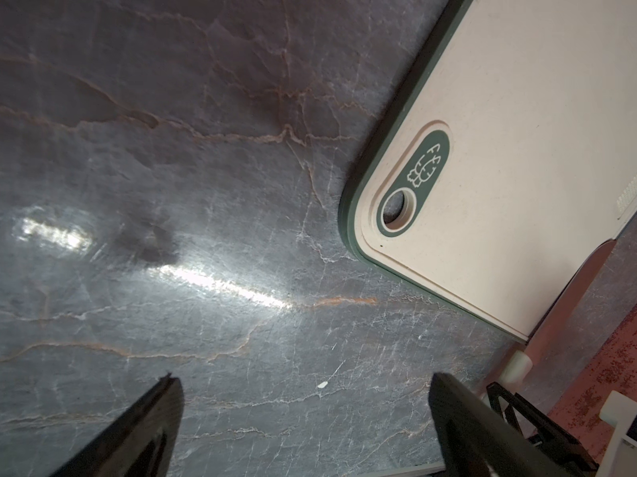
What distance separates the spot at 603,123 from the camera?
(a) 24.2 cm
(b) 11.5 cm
(a) 24.2 cm
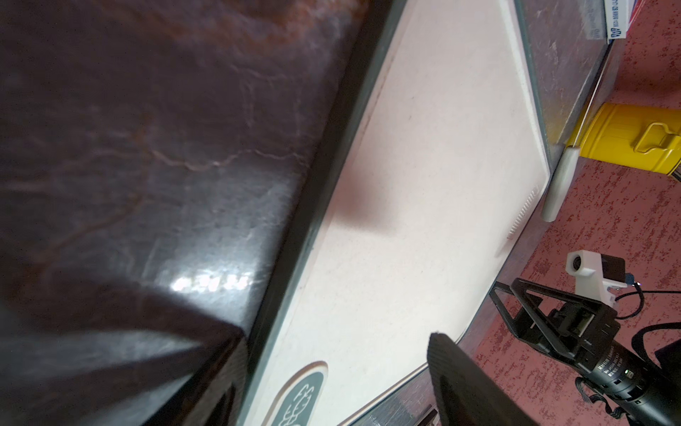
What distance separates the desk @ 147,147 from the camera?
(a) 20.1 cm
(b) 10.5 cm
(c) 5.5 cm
(c) 5.5 cm
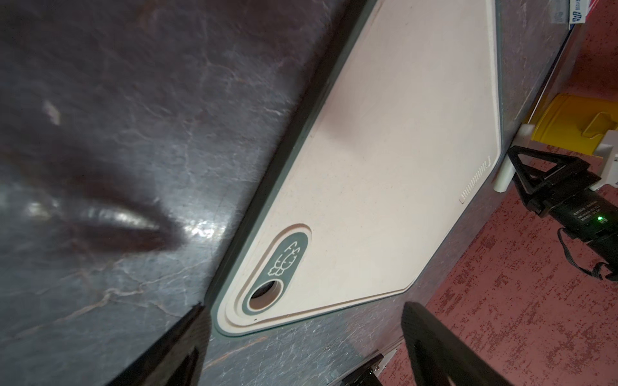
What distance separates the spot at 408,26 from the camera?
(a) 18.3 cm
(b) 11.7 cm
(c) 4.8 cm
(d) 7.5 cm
(b) 11.7 cm
